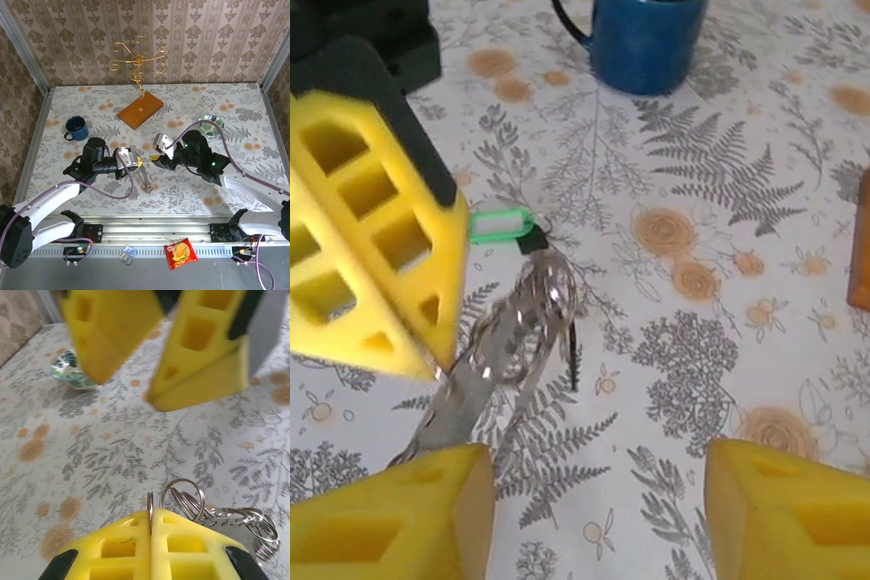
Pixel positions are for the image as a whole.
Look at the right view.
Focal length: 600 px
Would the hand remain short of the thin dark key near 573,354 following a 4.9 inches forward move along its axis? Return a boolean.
True
